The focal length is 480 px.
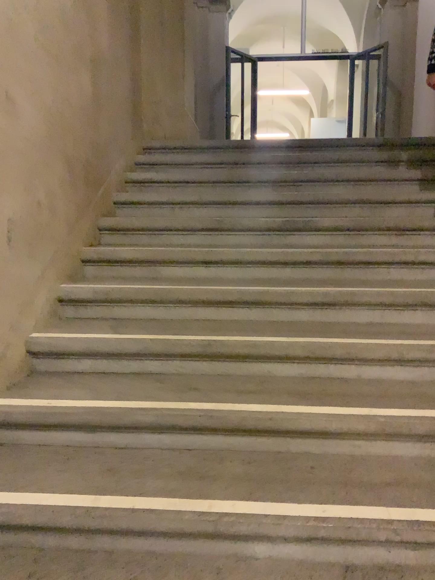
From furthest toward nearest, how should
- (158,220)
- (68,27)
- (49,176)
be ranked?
(158,220) > (68,27) > (49,176)

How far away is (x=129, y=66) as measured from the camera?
135 inches

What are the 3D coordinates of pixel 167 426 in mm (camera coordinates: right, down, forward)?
(-167, 486, 1642)

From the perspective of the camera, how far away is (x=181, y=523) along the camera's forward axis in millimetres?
1327

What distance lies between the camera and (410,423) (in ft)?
5.19

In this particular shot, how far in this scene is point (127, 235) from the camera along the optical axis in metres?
2.73

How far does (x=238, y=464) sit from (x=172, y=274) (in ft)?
3.71

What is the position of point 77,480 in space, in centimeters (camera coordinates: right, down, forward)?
(-42, 59, 145)

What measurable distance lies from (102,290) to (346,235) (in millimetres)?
1344

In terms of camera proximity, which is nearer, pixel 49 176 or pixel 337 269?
pixel 49 176

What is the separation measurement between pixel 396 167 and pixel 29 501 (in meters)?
3.01

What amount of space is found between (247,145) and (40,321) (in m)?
2.44

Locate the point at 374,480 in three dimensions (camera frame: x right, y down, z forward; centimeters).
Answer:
(48, 59, 145)

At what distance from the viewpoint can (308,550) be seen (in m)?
1.32

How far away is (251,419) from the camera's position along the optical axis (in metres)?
1.61

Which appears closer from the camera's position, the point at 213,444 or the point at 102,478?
the point at 102,478

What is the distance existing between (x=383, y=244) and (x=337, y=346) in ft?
2.96

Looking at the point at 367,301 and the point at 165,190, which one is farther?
the point at 165,190

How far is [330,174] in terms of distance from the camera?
3260 mm

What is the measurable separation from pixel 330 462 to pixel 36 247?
142 cm

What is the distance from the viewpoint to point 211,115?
4.97 m

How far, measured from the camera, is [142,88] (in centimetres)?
367

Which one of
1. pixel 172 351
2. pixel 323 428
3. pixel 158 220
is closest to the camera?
pixel 323 428
